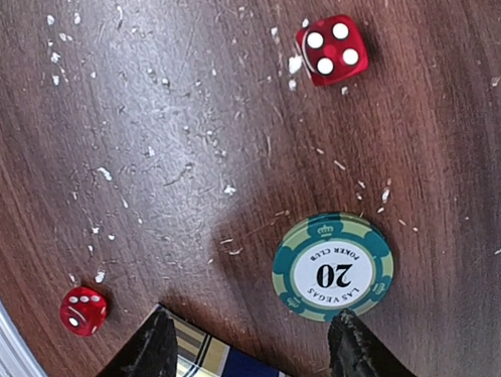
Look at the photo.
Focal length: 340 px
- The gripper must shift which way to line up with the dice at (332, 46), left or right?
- Right!
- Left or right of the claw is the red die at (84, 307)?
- Left, no doubt.
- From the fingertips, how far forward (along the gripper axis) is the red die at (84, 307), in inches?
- About 0.7 inches.
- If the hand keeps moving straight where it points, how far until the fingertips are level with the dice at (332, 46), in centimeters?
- Around 2.1 centimeters to go.
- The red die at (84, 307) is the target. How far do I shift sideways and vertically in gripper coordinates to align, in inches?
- Go 2.7 inches to the left and 0.8 inches down.
